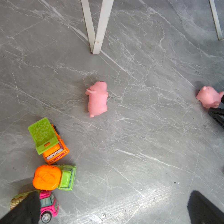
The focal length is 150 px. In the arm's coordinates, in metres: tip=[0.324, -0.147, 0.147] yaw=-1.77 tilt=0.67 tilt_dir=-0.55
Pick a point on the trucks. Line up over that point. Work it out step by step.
Trucks: at (54, 177)
Going straight down, the gripper lands at: (89, 165)
Error right in the image ≈ -0.044 m
Error up in the image ≈ -0.006 m
Image right, in the arm's axes = (cos(yaw), sin(yaw)) = (cos(-1.77), sin(-1.77)) = (-0.198, -0.980)
Image up, in the arm's axes = (-sin(yaw), cos(yaw)) = (0.980, -0.198)
Move = error right · image right + error up · image up = -0.044 · (-0.198, -0.980) + (-0.006) · (0.980, -0.198) = (0.003, 0.044) m
Goal = tip + move = (0.324, -0.147) + (0.003, 0.044) = (0.327, -0.103) m
Length of the move = √(0.003² + 0.044²) = 0.044 m
Lined up before moving (within 0.02 m)? 0.044 ≥ 0.02, so no
